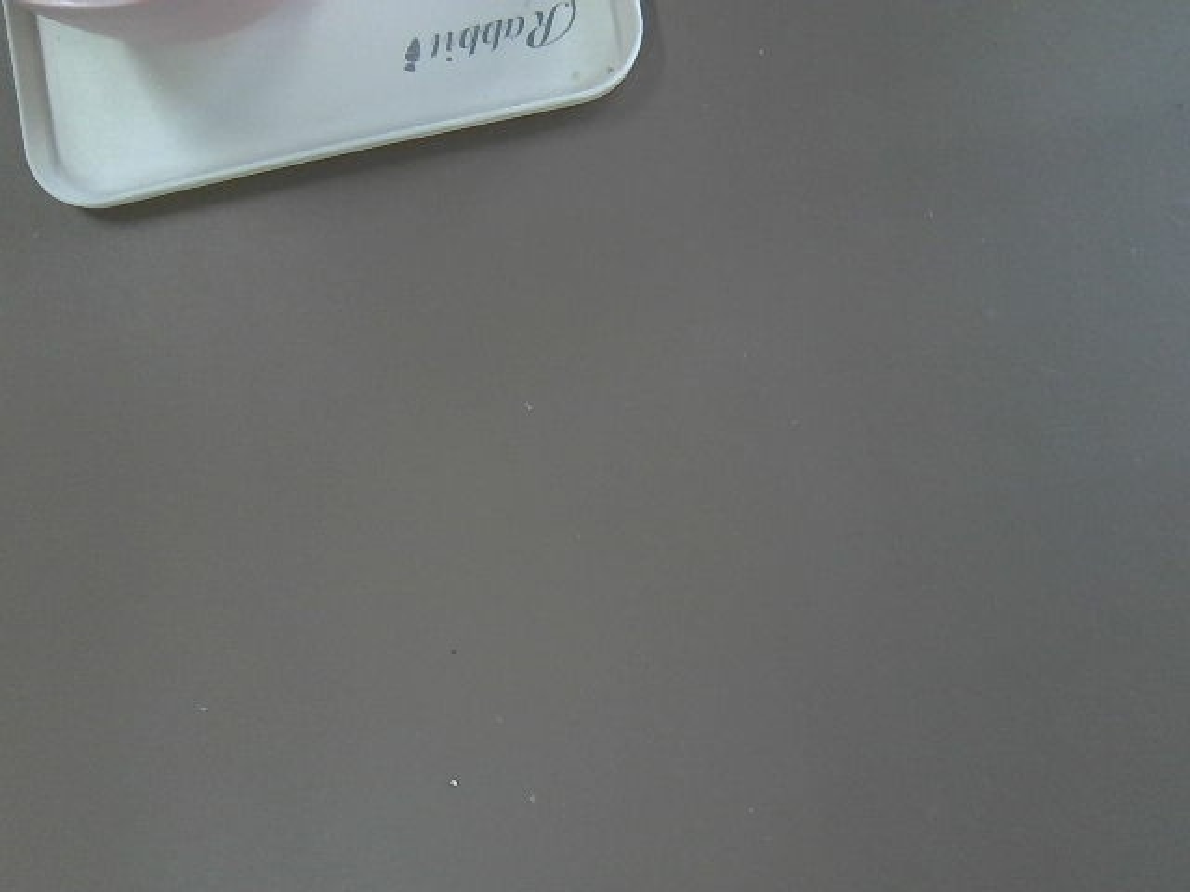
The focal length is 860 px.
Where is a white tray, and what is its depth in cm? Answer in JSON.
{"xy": [335, 86], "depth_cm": 42.2}
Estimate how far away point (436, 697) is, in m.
0.410
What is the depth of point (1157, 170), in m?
0.403
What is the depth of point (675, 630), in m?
0.406
